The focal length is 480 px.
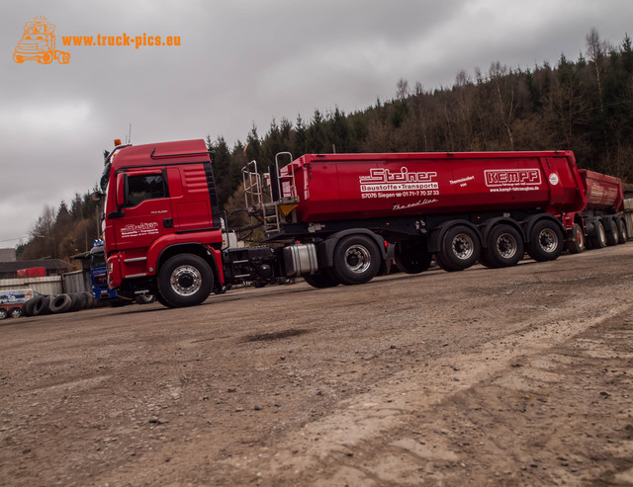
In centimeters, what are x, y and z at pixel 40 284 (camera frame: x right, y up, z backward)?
(-2181, -328, -3781)

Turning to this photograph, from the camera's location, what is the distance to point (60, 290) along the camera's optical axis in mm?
38312

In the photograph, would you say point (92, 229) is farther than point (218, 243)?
Yes

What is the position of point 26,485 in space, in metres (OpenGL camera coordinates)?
(-1.05, -0.88, -1.74)

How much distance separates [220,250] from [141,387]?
717cm

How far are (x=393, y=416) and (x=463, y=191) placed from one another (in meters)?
10.8

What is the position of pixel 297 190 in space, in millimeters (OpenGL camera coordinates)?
(-441, 1221, -10961)

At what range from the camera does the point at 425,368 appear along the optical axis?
279 cm

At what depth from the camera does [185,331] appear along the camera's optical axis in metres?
5.48

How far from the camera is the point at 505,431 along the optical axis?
6.14 feet

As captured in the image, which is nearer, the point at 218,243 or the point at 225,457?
the point at 225,457

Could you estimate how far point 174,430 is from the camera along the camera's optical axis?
7.03 ft

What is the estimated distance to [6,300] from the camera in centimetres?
2797

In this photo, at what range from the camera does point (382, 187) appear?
11312 mm

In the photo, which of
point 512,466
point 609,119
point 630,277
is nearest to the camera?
point 512,466

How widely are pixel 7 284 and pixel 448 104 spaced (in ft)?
147

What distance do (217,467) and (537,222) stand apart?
1294cm

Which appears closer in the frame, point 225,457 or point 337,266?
point 225,457

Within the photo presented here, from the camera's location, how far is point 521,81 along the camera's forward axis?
56.1m

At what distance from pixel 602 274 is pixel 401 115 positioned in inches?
2077

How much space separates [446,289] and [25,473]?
6.09 meters

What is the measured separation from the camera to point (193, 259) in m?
9.55

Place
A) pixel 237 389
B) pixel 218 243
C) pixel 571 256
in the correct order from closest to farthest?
pixel 237 389 < pixel 218 243 < pixel 571 256
